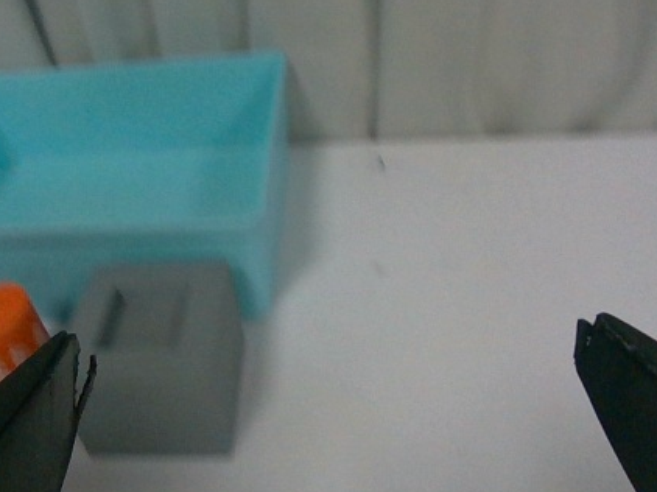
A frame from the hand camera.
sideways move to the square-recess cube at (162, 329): left 2.5 inches
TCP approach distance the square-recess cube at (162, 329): 7.9 inches
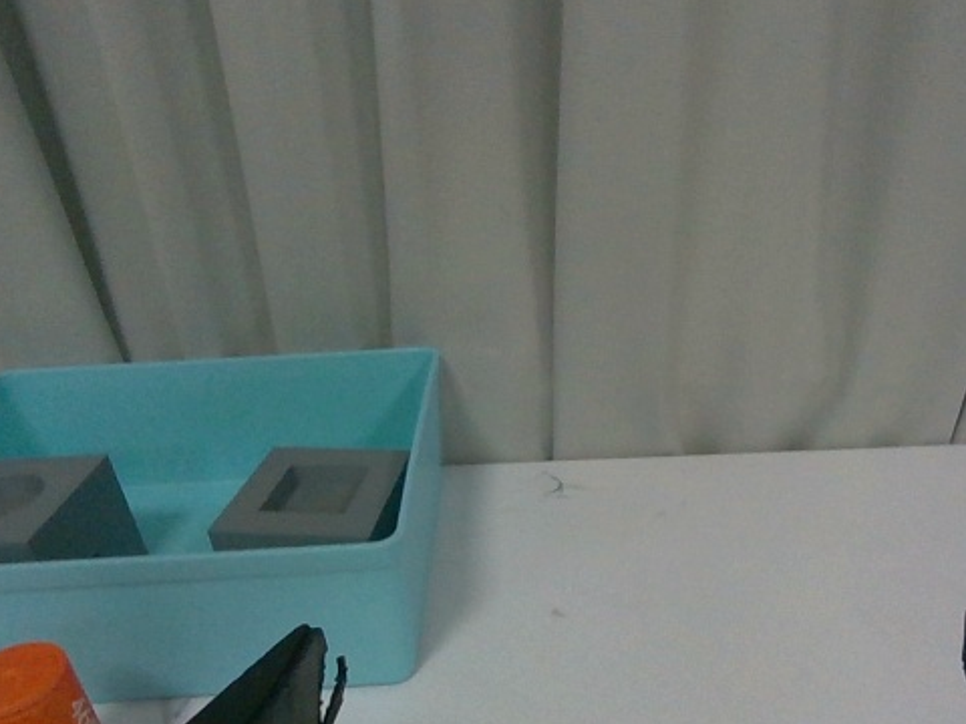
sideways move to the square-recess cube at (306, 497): left 6.0 inches
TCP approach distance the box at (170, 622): 8.8 inches
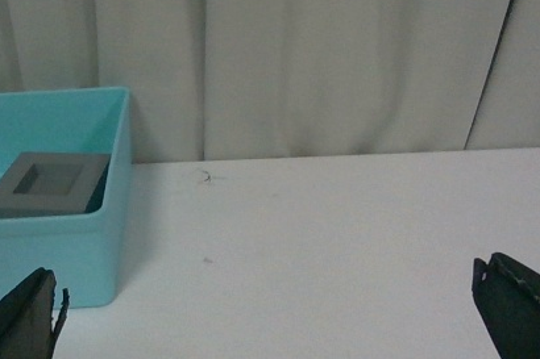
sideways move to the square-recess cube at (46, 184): left 5.9 inches
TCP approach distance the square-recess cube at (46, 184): 12.4 inches
